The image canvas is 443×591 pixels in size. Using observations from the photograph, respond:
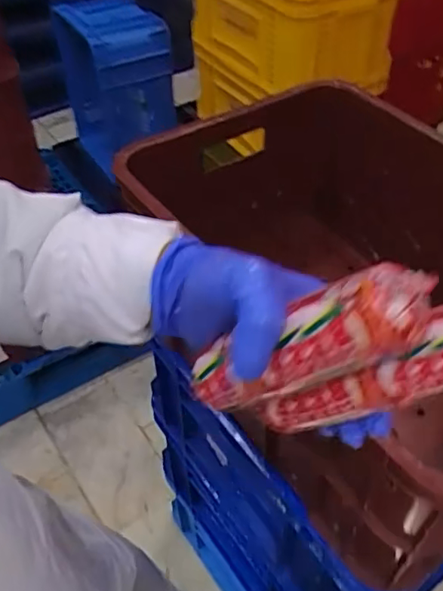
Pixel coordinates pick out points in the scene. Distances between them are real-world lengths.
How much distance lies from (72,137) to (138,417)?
1.177 m

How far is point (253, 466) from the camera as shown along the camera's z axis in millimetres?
651

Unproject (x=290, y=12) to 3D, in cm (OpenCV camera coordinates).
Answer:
(14.2, -58.4, 116.5)

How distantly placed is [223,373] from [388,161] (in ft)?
1.710

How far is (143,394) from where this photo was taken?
62.31 inches

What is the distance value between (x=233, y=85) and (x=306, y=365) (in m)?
1.344

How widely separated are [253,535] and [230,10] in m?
1.136

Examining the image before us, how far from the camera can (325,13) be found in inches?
46.04

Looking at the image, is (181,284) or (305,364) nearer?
(305,364)

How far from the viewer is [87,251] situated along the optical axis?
34.1 cm

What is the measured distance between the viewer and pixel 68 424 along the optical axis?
147.1cm

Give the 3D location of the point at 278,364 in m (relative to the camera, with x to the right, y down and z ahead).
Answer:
(0.028, 0.034, 0.273)

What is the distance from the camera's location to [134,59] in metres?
1.822

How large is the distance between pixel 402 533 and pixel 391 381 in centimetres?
25.0

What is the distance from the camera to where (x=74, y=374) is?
1.530 meters

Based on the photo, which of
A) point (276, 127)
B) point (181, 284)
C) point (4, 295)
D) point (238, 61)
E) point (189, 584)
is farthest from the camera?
point (238, 61)

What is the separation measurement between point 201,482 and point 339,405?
64.1 centimetres

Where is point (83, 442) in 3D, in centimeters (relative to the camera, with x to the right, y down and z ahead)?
(-35.2, 37.7, 143.9)

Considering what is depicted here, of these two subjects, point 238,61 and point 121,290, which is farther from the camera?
point 238,61

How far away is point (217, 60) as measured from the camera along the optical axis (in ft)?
4.851

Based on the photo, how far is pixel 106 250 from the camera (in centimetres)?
33.7

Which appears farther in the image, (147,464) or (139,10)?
(139,10)

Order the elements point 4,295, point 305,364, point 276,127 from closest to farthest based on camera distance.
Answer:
point 305,364
point 4,295
point 276,127
